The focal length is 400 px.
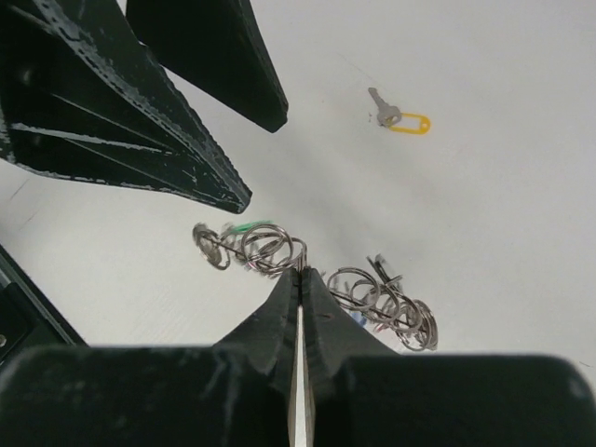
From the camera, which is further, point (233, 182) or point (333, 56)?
point (333, 56)

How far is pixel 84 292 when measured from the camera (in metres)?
0.472

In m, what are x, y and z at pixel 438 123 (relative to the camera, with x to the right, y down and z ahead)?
(0.155, -0.111, 0.442)

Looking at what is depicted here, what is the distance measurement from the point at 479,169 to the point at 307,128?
0.635ft

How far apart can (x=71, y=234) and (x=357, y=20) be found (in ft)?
1.402

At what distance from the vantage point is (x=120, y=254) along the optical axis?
1.551ft

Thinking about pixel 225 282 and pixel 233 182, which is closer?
pixel 233 182

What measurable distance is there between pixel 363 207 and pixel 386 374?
414 mm

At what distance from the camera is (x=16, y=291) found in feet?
1.585

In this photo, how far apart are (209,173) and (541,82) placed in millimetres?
437

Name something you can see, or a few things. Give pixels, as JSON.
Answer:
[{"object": "ring", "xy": [398, 115]}]

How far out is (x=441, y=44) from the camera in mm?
456

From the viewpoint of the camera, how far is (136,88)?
10.8cm

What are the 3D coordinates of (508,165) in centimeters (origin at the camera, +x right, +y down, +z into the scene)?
(22.5, -6.2, 42.4)

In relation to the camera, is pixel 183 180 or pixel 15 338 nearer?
pixel 183 180

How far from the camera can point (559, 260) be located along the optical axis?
15.78 inches

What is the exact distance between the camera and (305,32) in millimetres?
483

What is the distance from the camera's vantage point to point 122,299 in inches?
18.24
